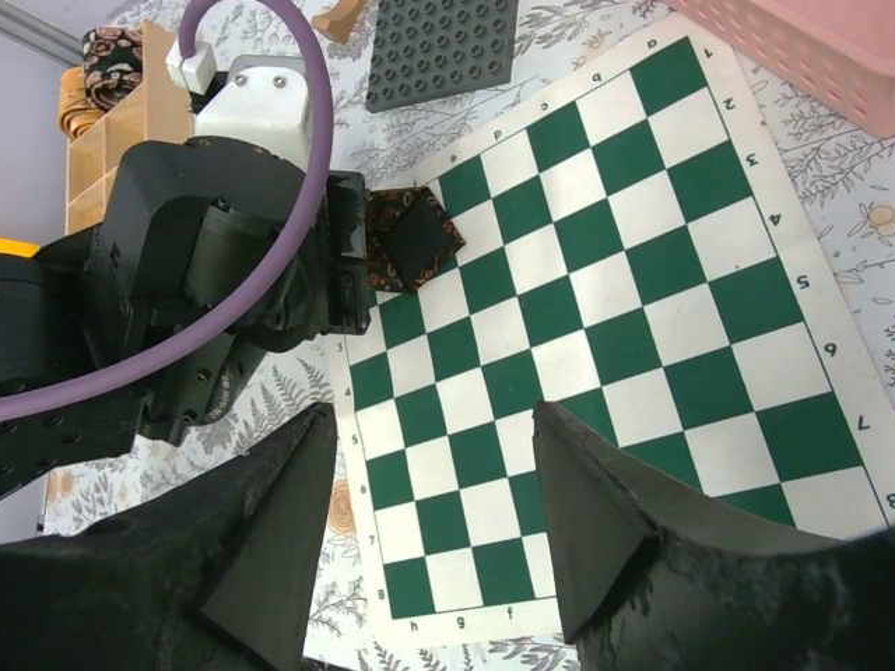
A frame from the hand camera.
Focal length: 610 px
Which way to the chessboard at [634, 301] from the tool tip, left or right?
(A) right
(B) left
(A)

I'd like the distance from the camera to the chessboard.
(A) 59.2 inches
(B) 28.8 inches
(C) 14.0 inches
(C)

